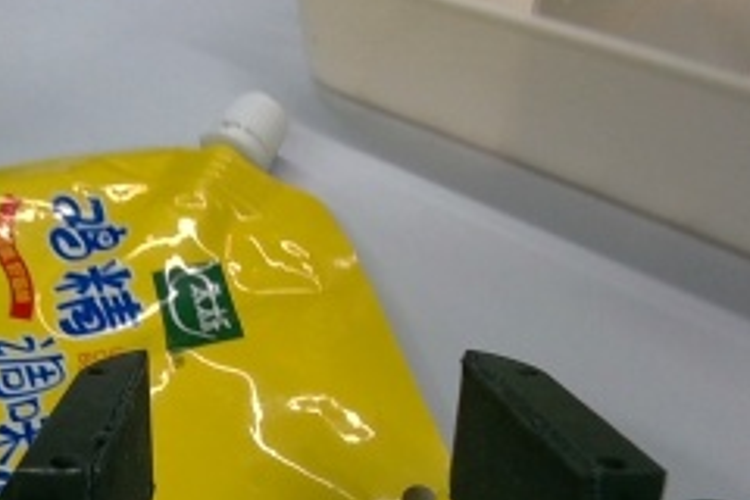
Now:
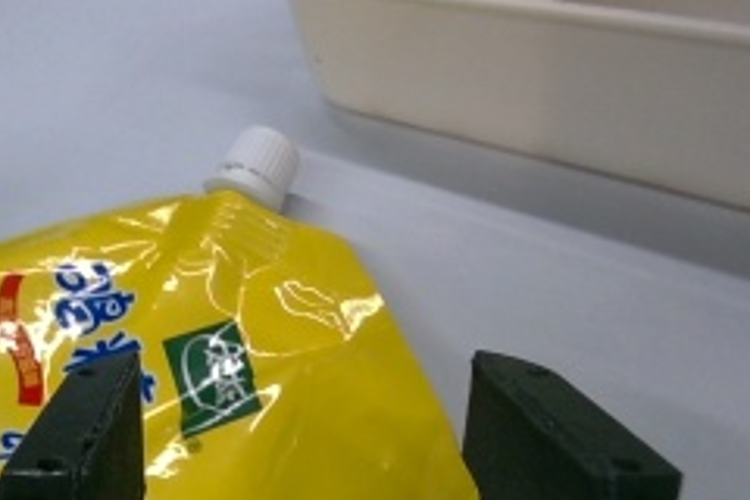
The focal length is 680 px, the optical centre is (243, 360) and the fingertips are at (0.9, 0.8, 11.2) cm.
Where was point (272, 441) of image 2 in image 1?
[251, 367]
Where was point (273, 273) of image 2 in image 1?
[258, 224]
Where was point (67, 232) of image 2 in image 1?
[64, 167]
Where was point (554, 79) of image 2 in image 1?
[523, 86]
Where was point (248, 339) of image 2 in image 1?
[231, 278]
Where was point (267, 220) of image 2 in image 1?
[256, 177]
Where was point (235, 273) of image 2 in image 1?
[224, 221]
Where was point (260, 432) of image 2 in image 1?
[241, 358]
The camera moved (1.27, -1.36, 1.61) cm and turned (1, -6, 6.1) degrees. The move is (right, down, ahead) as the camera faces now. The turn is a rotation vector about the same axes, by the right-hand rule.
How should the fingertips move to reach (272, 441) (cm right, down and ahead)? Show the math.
Same point in image 1: (251, 367)
Lens distortion: small
Without the rotation = (251, 367) rotated by (-1, 6, -6.1) degrees = (324, 374)
Shift in y = 374 - 441 = -67 px
Pixels from centre = 374 - 360 = 14 px
Depth = (focal length × move down - pixels from centre × move ahead) / shift = (680 × (-1.36) - 14 × 1.61) / (-67) = (-924.8 - 22.54) / (-67) = -947.34 / (-67) = 14.1 cm
Right of the camera = (x - centre x) × depth / focal length = (272 - 243) × 14.1 / 680 = 0.6 cm
Down from the camera = (y - centre y) × depth / focal length = (441 - 360) × 14.1 / 680 = 1.7 cm
From the fingertips = (right, down, depth) - fingertips = (0.6, 1.7, 14.1) - (0.9, 0.8, 11.2) = (-0.3, 0.9, 2.9) cm
Between the fingers? no
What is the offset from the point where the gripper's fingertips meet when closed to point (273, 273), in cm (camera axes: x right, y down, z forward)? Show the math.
Same point in image 1: (258, 224)
Lens distortion: small
Without the rotation = (258, 224) rotated by (-1, 6, -6.1) degrees = (315, 231)
Shift in x = 315 - 273 = 42 px
Pixels from centre = 315 - 243 = 72 px
Depth = (focal length × move right - pixels from centre × move ahead) / shift = (680 × 1.27 - 72 × 1.61) / 42 = (863.6 - 115.92) / 42 = 747.68 / 42 = 17.8 cm
Right of the camera = (x - centre x) × depth / focal length = (273 - 243) × 17.8 / 680 = 0.8 cm
Down from the camera = (y - centre y) × depth / focal length = (273 - 360) × 17.8 / 680 = -2.3 cm
From the fingertips = (right, down, depth) - fingertips = (0.8, -2.3, 17.8) - (0.9, 0.8, 11.2) = (-0.1, -3.1, 6.6) cm
Between the fingers? no
